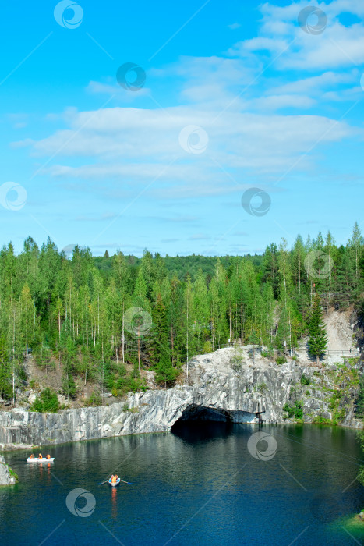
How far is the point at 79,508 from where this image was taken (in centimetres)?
5391

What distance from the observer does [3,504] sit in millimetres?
53375

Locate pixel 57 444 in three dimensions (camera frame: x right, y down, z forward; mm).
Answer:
(-19782, 27138, 79750)

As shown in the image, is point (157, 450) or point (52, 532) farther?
point (157, 450)

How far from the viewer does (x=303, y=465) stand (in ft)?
221

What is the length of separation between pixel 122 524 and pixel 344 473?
97.1 ft

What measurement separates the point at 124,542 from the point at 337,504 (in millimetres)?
22938

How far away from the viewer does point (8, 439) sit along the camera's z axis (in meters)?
75.8

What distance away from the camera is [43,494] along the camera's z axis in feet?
185

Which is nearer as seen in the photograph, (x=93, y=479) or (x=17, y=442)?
(x=93, y=479)

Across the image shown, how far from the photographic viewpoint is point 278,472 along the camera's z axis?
6494 cm

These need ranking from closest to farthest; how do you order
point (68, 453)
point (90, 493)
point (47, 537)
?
point (47, 537), point (90, 493), point (68, 453)

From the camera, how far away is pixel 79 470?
213 feet

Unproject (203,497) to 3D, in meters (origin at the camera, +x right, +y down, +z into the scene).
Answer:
(2.35, 25.03, 56.16)

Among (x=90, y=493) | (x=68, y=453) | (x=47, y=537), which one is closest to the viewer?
(x=47, y=537)

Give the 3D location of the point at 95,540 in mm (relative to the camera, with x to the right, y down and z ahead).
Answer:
(-7932, 24546, 46094)

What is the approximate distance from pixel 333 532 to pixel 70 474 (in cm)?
3277

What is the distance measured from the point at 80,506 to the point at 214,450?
90.0ft

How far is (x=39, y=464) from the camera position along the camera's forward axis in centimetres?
6800

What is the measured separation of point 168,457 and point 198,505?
18.9 metres

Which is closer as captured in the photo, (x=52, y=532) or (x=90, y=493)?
(x=52, y=532)

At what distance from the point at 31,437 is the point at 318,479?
141 ft

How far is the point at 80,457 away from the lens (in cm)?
7144
